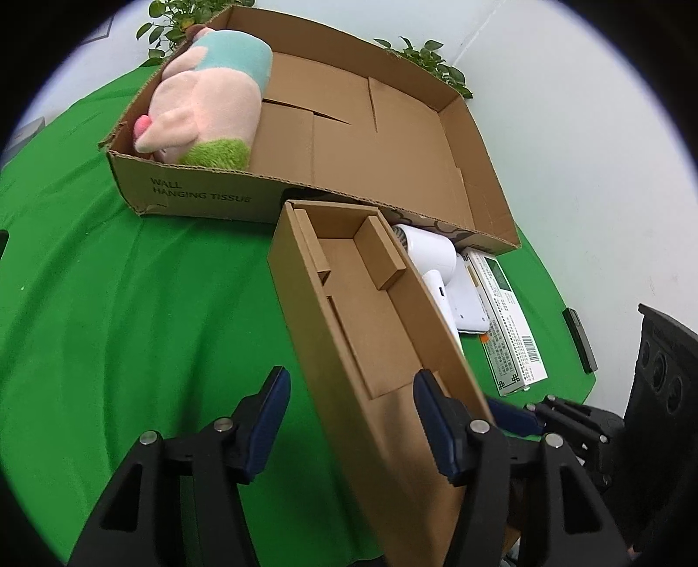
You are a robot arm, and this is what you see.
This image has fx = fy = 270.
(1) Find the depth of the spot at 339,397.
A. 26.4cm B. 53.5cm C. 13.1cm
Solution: C
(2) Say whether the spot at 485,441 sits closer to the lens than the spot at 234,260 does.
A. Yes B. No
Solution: A
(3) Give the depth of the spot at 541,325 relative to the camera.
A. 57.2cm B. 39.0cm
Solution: B
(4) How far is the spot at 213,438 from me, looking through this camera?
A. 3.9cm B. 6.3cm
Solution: B
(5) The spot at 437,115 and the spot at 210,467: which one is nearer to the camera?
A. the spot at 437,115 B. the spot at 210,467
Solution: B
